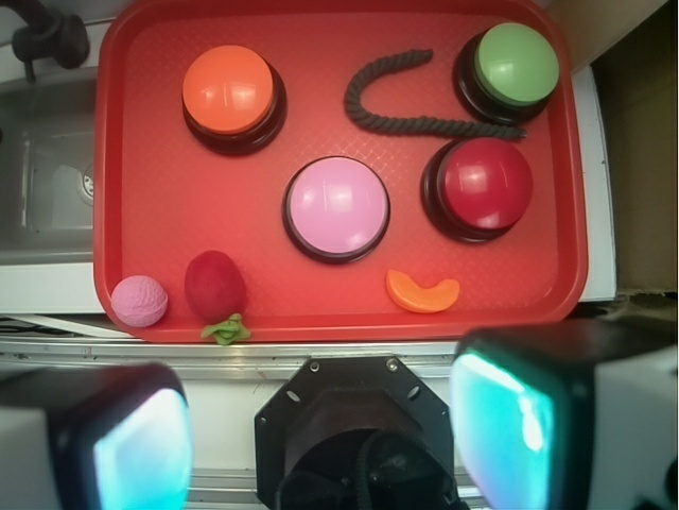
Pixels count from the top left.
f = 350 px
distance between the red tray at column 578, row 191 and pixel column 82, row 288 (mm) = 435
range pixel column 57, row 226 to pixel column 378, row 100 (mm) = 301
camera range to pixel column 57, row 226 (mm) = 293
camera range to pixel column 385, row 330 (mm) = 280
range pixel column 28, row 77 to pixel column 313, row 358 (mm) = 370
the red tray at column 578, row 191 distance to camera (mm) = 291
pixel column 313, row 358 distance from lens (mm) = 270
